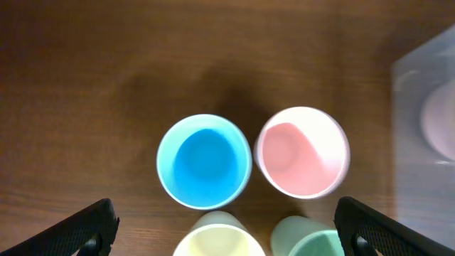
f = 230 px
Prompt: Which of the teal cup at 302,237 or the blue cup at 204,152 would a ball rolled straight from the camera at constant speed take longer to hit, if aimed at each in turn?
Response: the blue cup

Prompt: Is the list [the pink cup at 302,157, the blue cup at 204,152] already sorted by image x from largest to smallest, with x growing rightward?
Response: yes

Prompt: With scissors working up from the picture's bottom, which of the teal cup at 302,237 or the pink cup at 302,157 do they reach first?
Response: the teal cup

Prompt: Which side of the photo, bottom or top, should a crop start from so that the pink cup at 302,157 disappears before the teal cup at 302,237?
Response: top

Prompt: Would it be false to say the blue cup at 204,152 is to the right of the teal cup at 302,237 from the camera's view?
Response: yes

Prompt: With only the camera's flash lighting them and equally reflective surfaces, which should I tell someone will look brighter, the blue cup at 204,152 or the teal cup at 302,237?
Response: the teal cup

